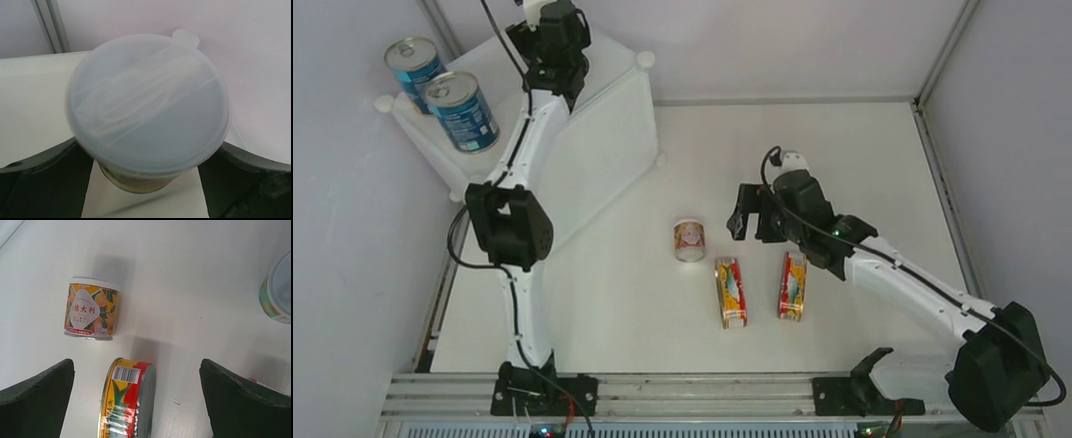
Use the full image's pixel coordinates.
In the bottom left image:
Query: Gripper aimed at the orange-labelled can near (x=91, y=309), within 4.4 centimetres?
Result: no
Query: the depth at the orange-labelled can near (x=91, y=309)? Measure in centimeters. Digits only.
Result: 26.6
